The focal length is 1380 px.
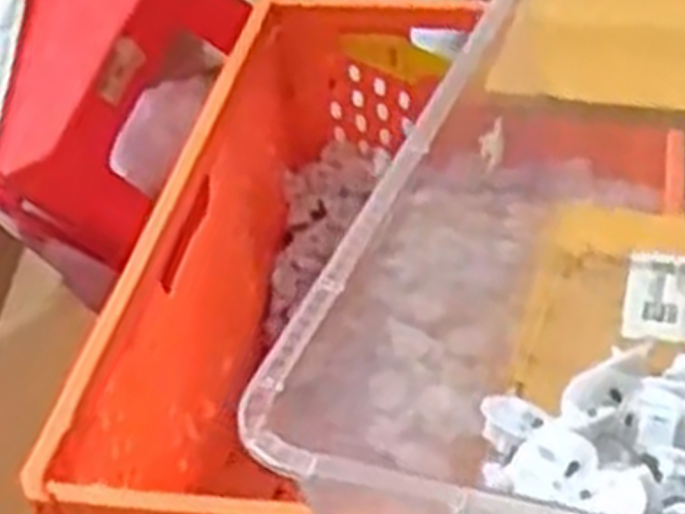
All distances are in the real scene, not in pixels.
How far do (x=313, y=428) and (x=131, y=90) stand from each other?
33.8 cm

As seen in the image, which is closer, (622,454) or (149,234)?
(622,454)

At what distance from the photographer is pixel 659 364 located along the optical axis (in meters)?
0.572

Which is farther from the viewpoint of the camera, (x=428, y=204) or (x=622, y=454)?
(x=428, y=204)

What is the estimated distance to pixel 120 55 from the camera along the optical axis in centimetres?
119.7

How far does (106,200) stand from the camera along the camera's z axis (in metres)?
1.247

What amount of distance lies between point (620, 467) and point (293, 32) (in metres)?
0.821

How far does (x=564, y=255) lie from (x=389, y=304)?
677 millimetres

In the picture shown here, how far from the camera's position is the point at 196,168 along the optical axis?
1.098 metres

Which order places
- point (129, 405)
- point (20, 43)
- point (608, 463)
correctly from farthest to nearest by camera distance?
point (20, 43), point (129, 405), point (608, 463)

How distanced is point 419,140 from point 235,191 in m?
0.789

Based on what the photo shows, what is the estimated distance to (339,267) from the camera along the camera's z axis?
45.6cm

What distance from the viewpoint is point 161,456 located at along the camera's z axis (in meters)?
1.118

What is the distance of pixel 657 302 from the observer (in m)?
0.630

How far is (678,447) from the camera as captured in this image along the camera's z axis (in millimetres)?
537

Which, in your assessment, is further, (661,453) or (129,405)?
(129,405)

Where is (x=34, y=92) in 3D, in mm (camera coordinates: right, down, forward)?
(-269, -145, 1247)

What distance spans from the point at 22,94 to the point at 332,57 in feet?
0.934

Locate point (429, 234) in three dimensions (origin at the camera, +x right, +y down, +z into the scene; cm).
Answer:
(8.5, -2.2, 133.7)

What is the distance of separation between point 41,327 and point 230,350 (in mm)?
163

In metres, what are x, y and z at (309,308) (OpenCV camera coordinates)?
(-0.010, 0.016, 0.437)

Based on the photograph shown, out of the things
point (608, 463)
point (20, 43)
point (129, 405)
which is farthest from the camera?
point (20, 43)

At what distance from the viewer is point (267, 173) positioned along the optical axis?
4.301 feet
